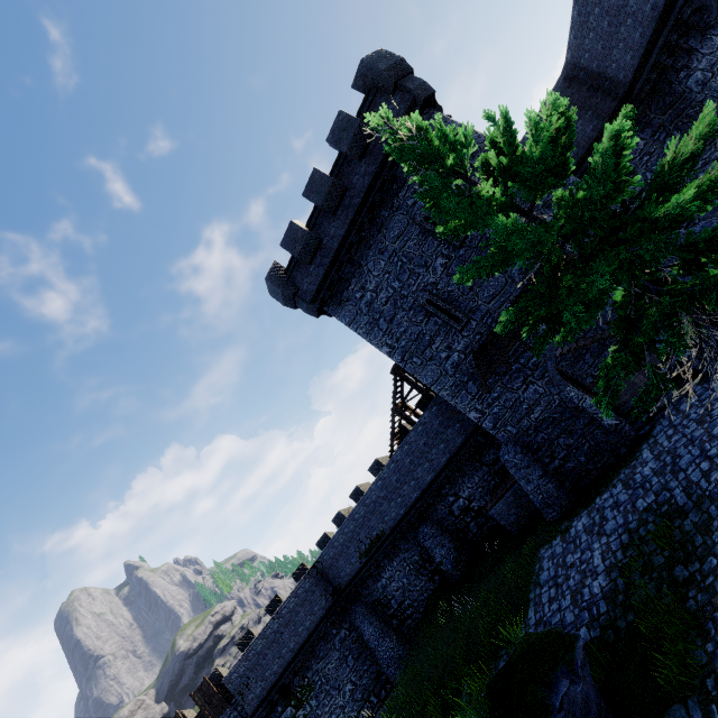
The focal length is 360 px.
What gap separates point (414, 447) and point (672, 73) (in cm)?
1848

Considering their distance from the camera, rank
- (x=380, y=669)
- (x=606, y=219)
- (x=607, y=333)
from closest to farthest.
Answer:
(x=606, y=219), (x=607, y=333), (x=380, y=669)

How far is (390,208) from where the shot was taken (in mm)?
15906

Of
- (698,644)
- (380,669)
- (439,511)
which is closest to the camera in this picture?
(698,644)

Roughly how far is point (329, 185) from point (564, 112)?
1149cm

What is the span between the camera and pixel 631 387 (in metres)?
15.0

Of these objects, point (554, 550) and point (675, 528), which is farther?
point (554, 550)

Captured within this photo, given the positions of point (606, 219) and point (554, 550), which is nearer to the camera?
point (606, 219)

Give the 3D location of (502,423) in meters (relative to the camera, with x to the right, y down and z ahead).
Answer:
(6.10, 2.75, 15.30)

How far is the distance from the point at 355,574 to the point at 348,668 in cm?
565

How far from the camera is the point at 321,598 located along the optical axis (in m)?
24.2

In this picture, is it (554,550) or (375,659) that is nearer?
(554,550)

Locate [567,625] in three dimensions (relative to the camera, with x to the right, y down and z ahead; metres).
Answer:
(5.48, 7.02, 9.45)

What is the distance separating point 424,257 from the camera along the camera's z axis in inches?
619

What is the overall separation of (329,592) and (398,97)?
93.8 feet

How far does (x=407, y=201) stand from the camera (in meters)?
15.7

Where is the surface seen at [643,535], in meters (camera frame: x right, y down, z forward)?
(7.46, 4.64, 9.42)

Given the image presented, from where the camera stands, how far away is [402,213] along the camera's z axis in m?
15.9

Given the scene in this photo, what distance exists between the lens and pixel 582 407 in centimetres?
1377

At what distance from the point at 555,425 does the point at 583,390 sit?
1878mm

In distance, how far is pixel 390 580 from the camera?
23.1 m

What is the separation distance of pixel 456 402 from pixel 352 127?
12.7 m

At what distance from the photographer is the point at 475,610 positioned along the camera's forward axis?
1402cm
